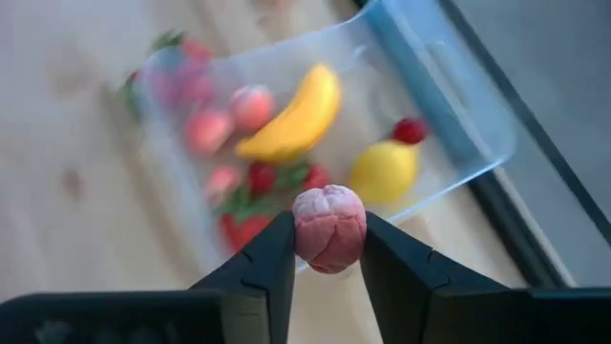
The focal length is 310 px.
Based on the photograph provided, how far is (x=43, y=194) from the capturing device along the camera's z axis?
0.696 ft

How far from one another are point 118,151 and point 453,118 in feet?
0.817

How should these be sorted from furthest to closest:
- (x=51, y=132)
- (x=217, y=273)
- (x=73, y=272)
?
(x=51, y=132)
(x=73, y=272)
(x=217, y=273)

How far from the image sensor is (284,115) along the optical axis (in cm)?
22.5

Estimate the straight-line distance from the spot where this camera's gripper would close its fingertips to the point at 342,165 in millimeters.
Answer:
145

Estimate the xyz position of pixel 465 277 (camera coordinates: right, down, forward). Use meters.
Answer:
(0.032, 0.021, 0.062)

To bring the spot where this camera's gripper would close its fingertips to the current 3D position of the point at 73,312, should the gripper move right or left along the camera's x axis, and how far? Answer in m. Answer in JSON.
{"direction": "left", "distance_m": 0.036}

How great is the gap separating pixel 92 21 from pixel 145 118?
3.82 inches

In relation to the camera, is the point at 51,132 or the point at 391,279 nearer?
the point at 391,279

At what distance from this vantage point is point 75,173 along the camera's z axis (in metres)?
0.219

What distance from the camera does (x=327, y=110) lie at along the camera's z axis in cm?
22.9

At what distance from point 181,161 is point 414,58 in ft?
0.636

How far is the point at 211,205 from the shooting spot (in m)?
0.216

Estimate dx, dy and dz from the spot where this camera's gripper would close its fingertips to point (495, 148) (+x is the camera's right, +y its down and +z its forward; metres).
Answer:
(0.110, -0.033, 0.087)

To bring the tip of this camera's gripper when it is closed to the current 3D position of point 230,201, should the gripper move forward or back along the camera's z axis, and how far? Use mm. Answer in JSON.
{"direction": "forward", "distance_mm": 96}

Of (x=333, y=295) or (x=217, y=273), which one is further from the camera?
(x=333, y=295)

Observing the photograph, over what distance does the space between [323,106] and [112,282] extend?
0.188m

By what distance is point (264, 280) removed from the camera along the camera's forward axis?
0.060m

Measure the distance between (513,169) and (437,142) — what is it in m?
1.021

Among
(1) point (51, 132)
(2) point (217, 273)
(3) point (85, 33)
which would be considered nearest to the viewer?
(2) point (217, 273)

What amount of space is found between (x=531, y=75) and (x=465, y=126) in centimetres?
117.5

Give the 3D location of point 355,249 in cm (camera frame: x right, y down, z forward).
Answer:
(1.5, 2.4, 9.6)

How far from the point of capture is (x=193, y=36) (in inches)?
10.32

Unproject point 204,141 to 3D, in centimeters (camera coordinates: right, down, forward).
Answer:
(-6.9, -2.1, 21.3)

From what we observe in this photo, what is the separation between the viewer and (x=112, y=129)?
9.12 inches

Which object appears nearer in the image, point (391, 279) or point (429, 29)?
point (391, 279)

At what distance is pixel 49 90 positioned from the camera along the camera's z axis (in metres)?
0.232
